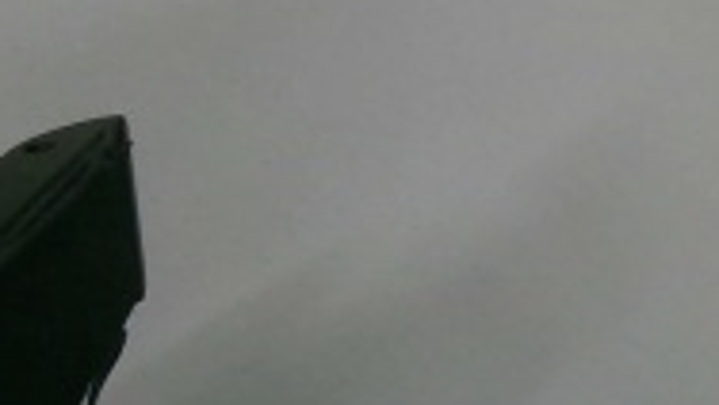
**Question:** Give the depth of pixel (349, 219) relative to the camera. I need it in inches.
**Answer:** approx. 5.6 inches

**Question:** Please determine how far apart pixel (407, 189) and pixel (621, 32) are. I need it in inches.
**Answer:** approx. 2.3 inches

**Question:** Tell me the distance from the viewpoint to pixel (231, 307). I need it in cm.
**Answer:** approx. 13.5 centimetres

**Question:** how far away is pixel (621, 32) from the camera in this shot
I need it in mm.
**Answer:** approx. 165 millimetres

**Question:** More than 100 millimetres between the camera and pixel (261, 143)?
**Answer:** yes

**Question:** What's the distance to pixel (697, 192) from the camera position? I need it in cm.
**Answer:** approx. 14.8 centimetres

